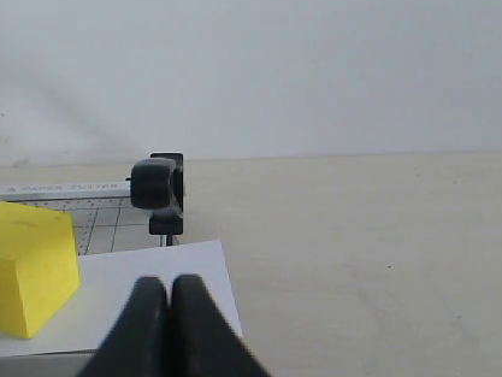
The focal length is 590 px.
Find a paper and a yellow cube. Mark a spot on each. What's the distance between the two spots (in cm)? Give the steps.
Paper: pixel (83, 322), depth ~ 39.5 cm
Yellow cube: pixel (11, 259), depth ~ 36.2 cm
Gap in the image plane ~ 6.1 cm
Depth gap = 39.5 - 36.2 = 3.3 cm
Total distance = sqrt(gap in the image plane**2 + depth gap**2) = sqrt(6.1**2 + 3.3**2) = 6.9 cm
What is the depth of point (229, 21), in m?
0.62
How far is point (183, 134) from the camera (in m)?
0.69
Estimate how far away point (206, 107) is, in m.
0.67
